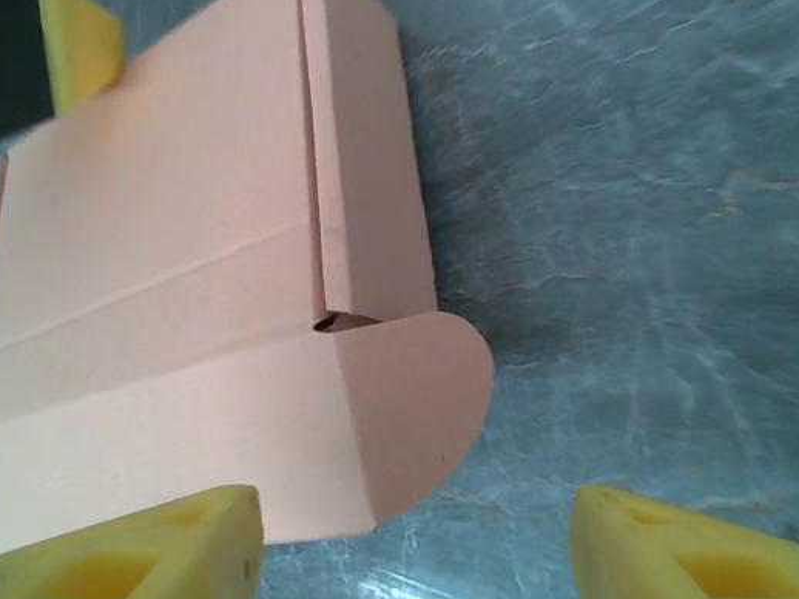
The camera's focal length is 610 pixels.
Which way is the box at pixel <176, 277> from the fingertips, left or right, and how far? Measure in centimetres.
6 cm to the left or so.
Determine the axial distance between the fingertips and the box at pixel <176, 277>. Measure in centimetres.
That'd be 7 cm.
